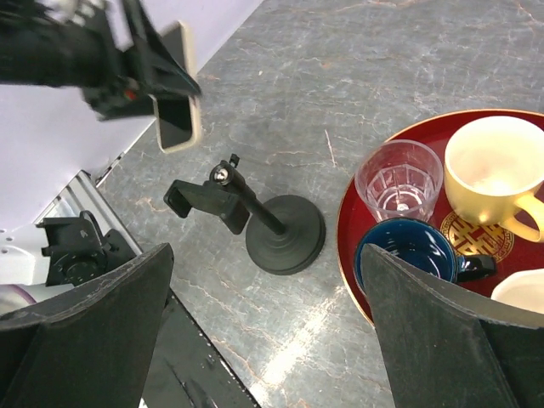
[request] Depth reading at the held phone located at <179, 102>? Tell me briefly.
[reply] 15.5 inches or so.
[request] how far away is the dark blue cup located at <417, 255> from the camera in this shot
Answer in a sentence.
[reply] The camera is 14.2 inches from the dark blue cup located at <417, 255>.
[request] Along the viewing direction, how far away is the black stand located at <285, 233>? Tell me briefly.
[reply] 17.2 inches.
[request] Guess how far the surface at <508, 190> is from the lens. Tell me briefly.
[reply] 11.4 inches from the camera.
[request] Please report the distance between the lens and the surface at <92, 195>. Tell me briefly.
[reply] Around 26.1 inches.
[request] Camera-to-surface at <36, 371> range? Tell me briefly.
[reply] Looks like 2.5 inches.
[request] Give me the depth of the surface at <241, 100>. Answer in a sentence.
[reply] It's roughly 23.8 inches from the lens.
